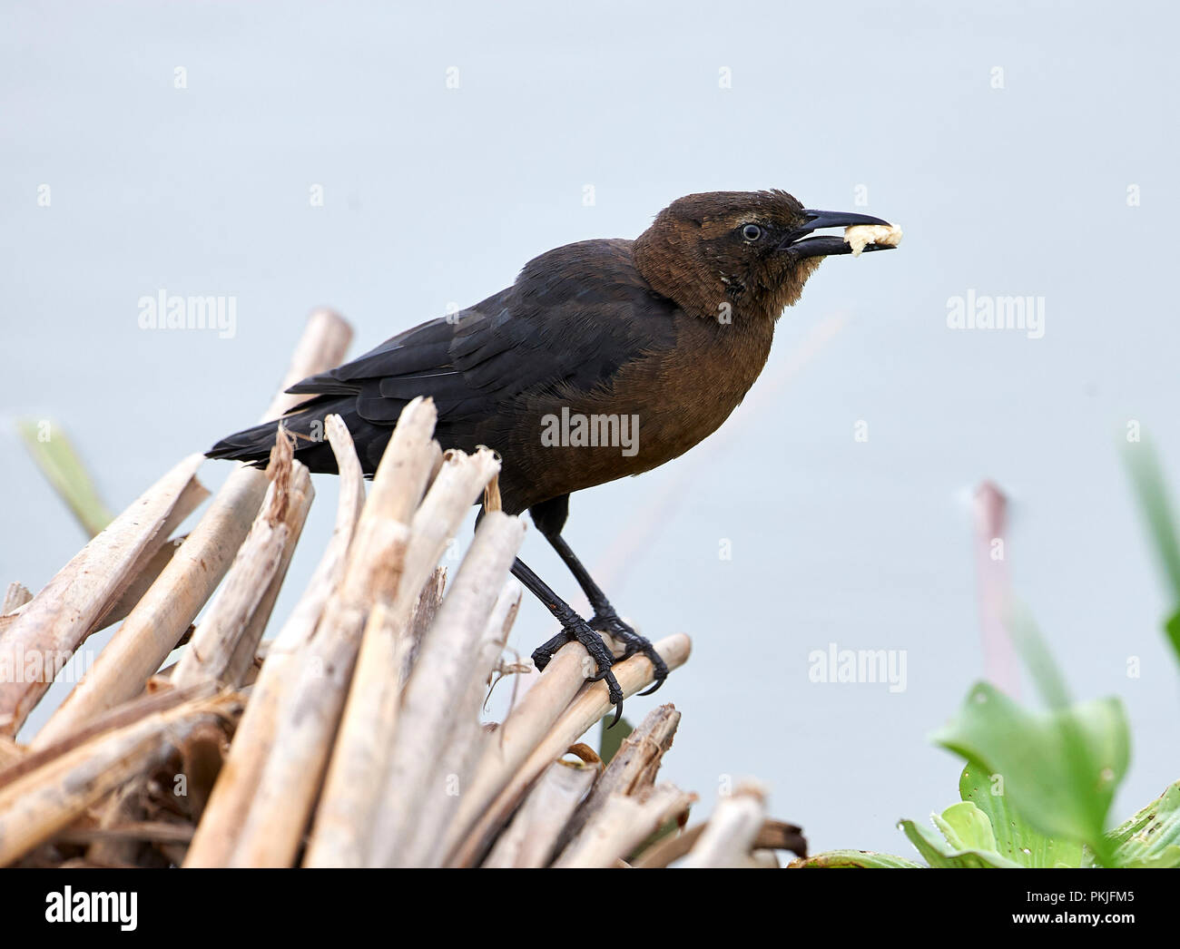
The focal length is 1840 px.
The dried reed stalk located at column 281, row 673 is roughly 1.6 centimetres across.
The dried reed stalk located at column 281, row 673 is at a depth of 74.6 centimetres.
